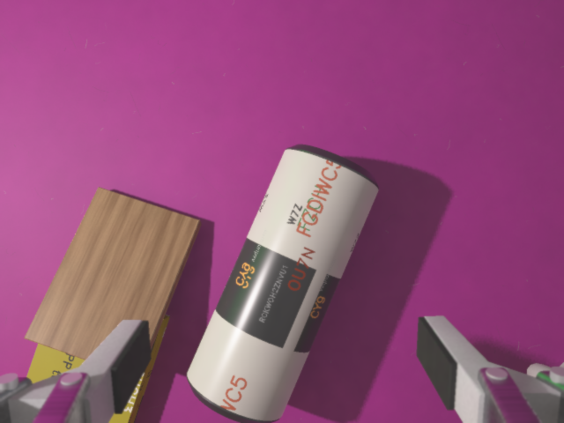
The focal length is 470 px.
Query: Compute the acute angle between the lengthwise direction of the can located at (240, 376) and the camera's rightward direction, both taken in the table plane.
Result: About 66°.
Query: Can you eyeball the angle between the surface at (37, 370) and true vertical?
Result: About 90°.
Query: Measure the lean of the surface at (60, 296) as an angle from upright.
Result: About 75°.
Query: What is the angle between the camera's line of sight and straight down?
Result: About 5°.
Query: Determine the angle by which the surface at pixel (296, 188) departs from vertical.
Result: About 64°.
